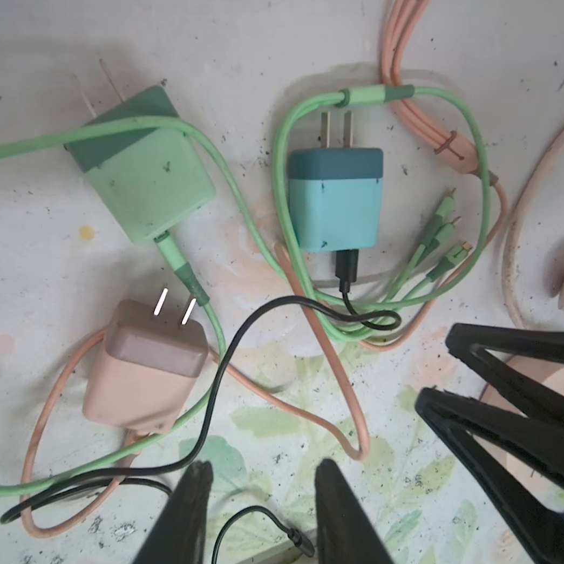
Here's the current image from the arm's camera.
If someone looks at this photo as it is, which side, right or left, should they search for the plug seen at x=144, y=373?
Left

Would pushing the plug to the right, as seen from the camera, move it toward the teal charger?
Yes

